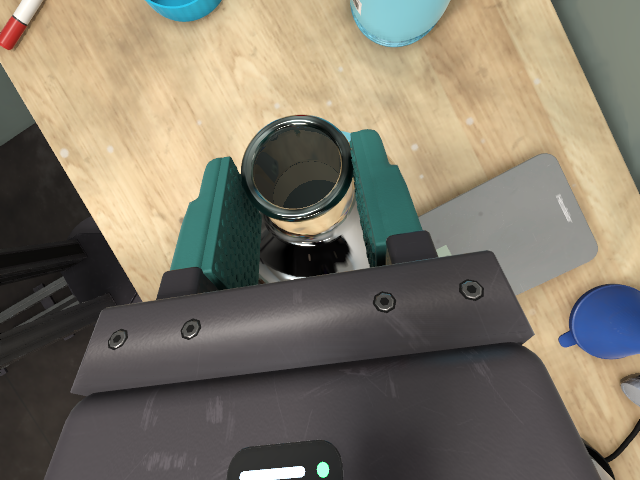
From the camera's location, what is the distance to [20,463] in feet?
5.299

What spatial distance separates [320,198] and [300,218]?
203mm

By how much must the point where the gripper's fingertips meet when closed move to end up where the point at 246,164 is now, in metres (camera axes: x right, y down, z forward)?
(-0.022, -0.005, -0.005)

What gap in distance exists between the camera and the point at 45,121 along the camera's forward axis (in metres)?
0.480

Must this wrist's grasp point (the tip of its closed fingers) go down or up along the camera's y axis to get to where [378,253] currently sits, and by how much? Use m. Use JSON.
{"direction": "down", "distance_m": 0.029}

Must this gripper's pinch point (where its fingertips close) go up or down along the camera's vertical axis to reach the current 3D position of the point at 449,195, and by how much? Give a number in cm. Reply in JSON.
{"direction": "up", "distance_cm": 4.1}

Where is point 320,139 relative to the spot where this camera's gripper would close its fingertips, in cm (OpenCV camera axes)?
(0.9, -2.2, 1.2)

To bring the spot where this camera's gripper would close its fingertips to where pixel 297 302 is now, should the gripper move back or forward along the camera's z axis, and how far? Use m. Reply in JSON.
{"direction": "back", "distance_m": 0.062}

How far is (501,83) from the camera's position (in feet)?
1.390

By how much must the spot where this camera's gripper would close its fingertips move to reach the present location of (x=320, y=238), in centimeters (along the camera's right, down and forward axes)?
(0.9, 2.5, 1.8)

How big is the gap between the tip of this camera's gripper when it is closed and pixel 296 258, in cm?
4.2

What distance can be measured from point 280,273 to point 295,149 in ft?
0.210

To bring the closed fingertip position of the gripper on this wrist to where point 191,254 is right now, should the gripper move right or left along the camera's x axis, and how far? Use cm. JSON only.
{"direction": "left", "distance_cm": 2.9}

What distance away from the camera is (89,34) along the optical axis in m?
0.459

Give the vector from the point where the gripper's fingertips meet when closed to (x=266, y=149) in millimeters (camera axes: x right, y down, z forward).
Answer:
(-16, -16, 10)

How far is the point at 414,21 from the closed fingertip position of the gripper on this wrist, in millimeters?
360

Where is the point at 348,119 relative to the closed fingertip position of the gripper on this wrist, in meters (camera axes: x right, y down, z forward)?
(0.051, -0.153, 0.316)

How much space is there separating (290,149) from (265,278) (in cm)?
6.9

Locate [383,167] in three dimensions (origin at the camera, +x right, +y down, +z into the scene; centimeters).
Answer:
(2.0, -2.3, 9.6)

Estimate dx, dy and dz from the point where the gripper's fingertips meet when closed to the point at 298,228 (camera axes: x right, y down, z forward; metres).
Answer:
(-0.001, 0.020, 0.005)
